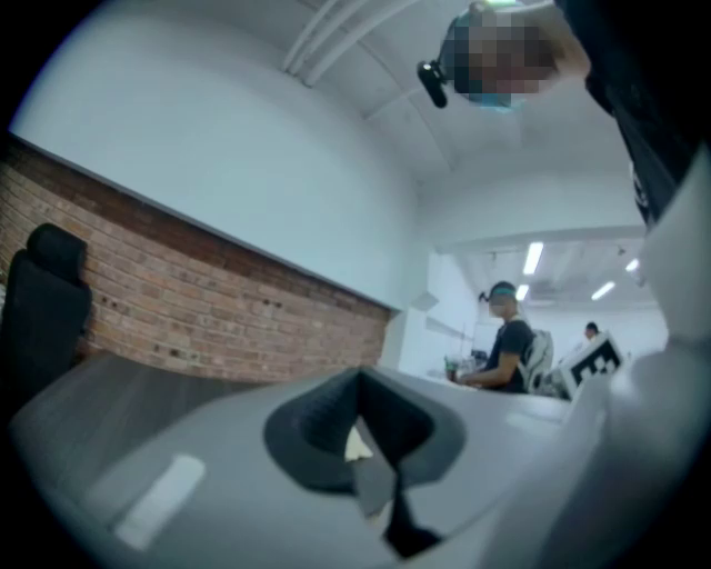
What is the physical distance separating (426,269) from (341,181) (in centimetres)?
97.8

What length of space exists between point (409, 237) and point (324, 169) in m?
1.011

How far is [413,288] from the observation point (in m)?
1.447

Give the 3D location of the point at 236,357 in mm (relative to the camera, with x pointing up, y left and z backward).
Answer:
(-344, 589, -680)

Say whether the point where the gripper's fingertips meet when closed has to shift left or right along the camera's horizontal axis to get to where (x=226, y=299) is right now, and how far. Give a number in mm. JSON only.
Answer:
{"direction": "left", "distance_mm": 622}

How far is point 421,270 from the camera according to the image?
144.2 centimetres

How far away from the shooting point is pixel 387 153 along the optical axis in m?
1.420

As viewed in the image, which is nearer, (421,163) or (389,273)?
(389,273)

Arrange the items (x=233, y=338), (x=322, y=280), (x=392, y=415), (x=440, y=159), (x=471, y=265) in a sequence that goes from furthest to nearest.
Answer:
(x=471, y=265) → (x=440, y=159) → (x=322, y=280) → (x=233, y=338) → (x=392, y=415)

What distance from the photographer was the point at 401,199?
5.036 ft

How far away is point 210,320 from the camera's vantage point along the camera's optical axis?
61.6 cm

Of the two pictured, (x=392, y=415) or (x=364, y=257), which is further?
(x=364, y=257)

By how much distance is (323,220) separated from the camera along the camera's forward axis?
0.915 meters

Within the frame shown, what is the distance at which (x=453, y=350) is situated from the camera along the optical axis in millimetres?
2961

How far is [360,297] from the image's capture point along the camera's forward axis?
4.192 feet

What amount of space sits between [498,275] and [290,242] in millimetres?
4541

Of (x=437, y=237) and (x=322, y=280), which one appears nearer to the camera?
(x=322, y=280)

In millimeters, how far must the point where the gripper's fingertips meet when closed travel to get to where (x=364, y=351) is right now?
1274

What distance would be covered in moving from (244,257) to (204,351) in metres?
0.487

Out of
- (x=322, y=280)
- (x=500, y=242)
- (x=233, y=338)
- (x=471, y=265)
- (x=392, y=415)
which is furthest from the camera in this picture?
(x=471, y=265)

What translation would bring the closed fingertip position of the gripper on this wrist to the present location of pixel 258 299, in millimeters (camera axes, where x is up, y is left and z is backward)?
(-12, 509, -670)

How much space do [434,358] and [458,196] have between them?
218.6 cm

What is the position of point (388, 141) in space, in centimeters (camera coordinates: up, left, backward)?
(154.5, -32.7, -145.6)

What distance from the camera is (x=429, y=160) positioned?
1.546 metres

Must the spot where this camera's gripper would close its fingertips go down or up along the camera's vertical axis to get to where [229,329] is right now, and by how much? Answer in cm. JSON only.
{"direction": "down", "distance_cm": 14.9}

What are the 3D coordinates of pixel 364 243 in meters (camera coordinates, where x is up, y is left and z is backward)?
(0.296, -0.051, -1.145)

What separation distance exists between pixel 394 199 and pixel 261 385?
67.76 inches
